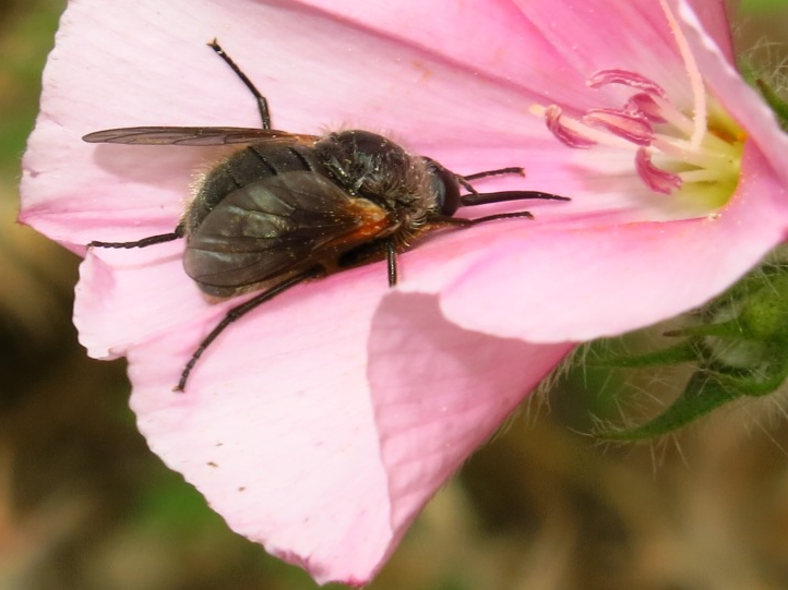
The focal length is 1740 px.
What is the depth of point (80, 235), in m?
0.066
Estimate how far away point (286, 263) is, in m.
0.061
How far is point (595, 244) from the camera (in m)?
0.056
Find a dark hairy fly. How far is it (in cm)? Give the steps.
Pixel: (302, 207)
Endpoints: (90, 243), (564, 197)
Apparent size = √((564 - 90)² + (243 - 197)²) = 476 px
Physical size ≈ 1.7 cm
Distance = focal length × physical size / apparent size = 1740 × 1.7 / 476 = 6.2 cm
